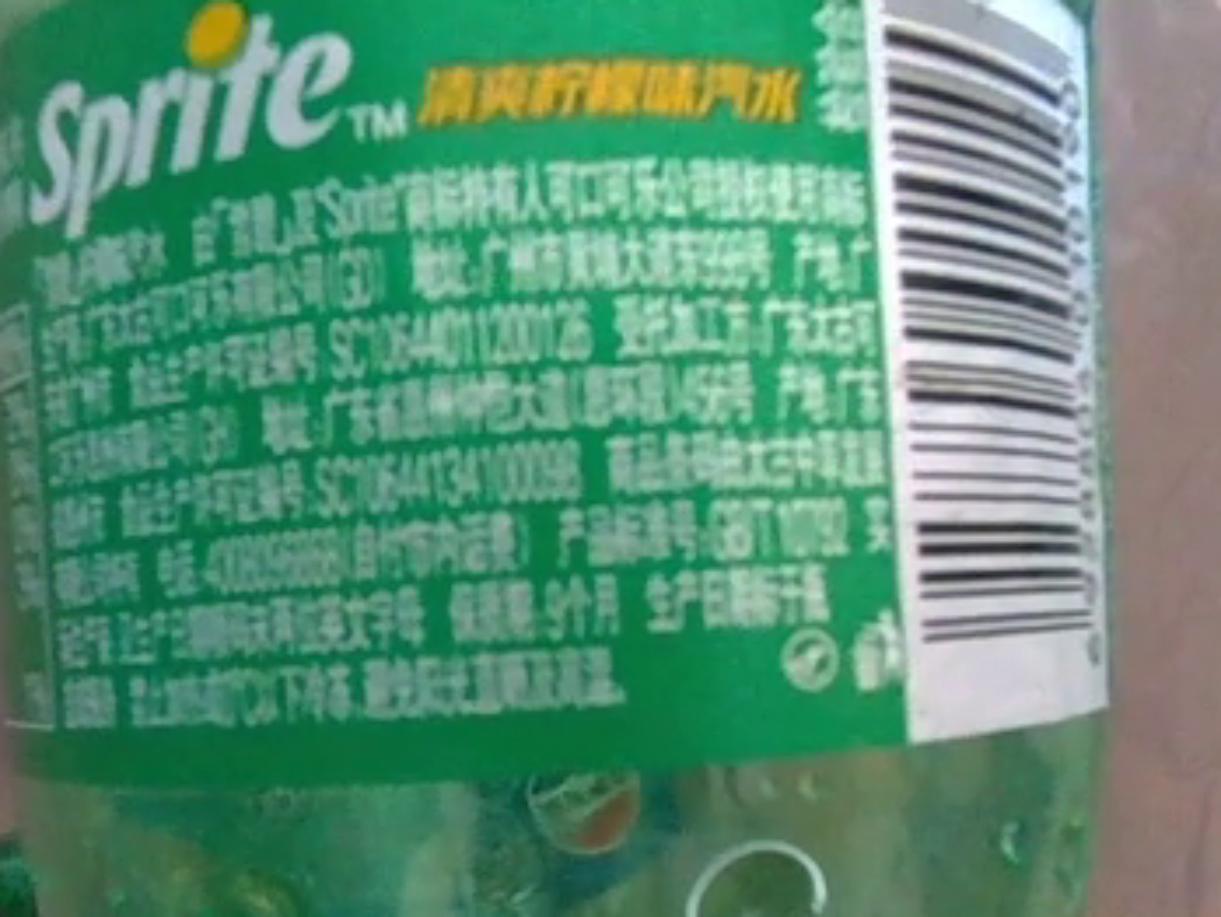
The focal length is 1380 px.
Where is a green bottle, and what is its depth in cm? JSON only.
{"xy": [526, 225], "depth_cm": 5.7}
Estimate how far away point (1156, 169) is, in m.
0.175
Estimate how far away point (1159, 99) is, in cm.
17.2
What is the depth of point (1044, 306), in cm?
6.7
